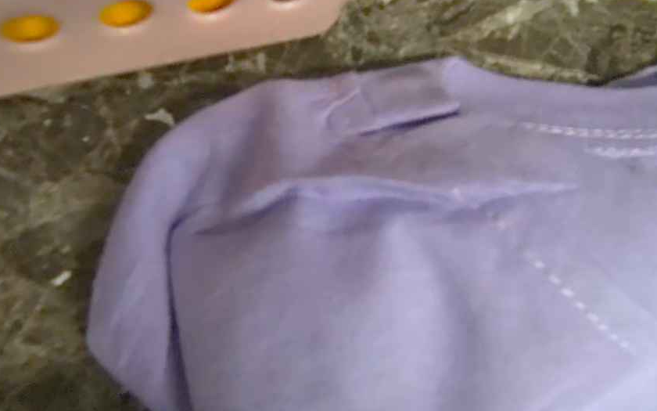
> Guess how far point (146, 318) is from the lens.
0.096m
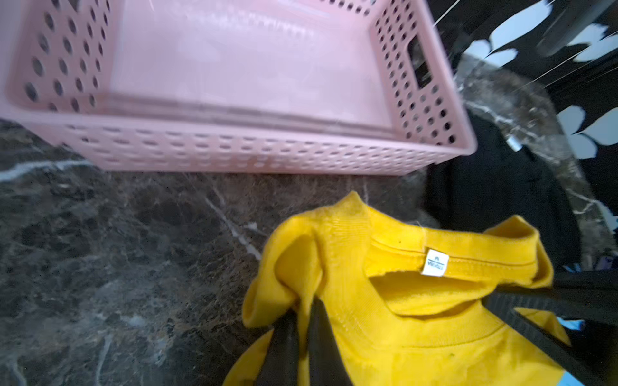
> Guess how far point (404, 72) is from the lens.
0.280m
